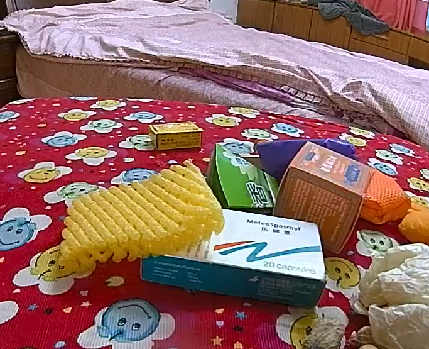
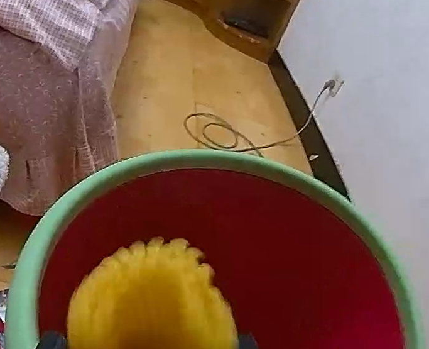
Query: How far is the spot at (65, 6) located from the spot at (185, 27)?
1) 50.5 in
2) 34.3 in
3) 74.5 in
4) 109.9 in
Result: 3
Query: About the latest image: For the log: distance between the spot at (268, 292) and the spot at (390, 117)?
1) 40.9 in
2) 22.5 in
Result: 1
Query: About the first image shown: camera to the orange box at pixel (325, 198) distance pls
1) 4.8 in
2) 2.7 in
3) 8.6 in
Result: 3
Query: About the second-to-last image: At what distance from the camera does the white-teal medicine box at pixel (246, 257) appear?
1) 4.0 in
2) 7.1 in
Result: 2
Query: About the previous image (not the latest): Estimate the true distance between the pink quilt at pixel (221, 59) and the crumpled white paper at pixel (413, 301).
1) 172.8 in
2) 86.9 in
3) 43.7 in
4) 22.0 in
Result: 3
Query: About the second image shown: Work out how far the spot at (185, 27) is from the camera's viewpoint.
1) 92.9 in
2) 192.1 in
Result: 1
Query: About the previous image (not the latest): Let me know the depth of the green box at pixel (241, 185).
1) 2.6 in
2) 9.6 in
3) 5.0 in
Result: 2
